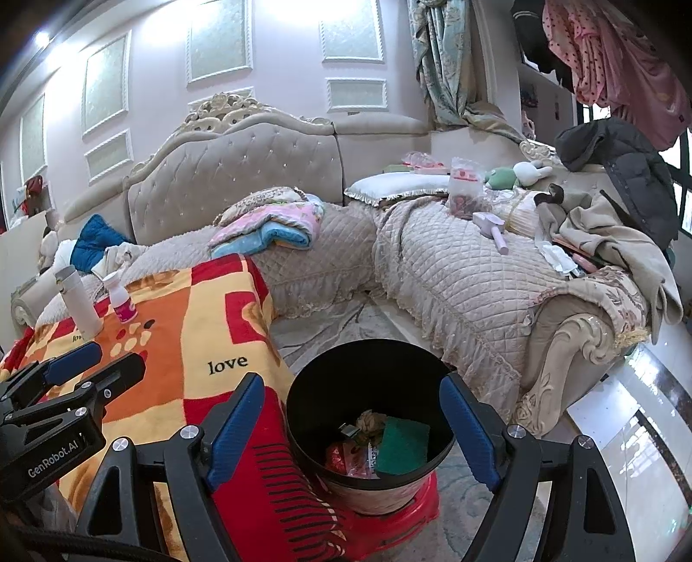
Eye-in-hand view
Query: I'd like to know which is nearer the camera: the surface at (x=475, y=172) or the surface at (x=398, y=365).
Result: the surface at (x=398, y=365)
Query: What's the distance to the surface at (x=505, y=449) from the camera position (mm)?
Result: 65 mm
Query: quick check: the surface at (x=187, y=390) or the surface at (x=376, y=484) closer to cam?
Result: the surface at (x=376, y=484)
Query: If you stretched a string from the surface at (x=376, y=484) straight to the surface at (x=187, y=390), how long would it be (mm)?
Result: 241 mm
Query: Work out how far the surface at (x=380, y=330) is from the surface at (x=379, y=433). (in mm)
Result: 735 mm
